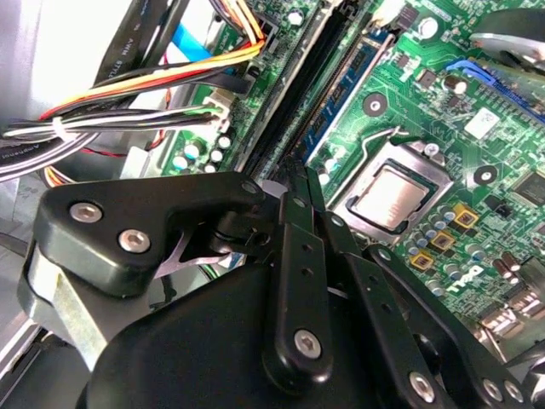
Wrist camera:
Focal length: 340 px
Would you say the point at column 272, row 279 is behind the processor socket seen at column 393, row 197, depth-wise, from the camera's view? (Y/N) N
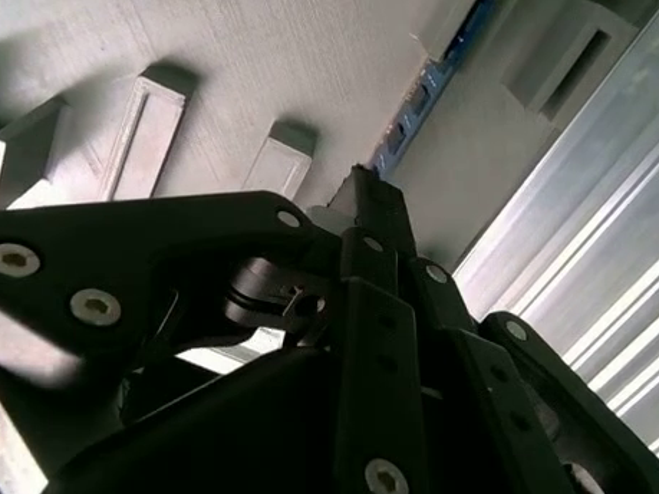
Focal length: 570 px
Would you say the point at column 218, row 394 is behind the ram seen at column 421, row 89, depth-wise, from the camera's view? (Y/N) N
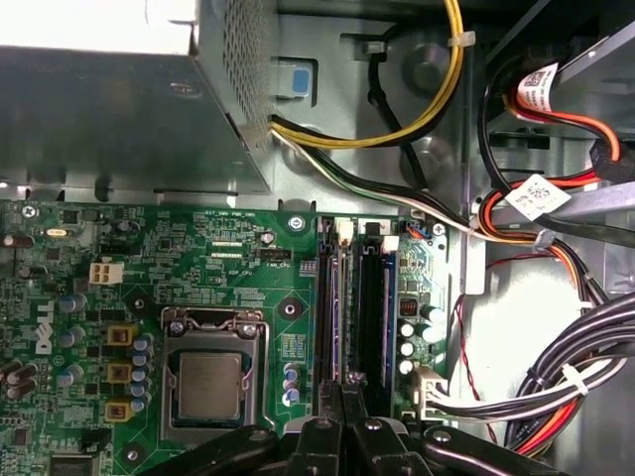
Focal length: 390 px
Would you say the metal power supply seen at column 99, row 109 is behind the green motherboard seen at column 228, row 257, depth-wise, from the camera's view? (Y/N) N
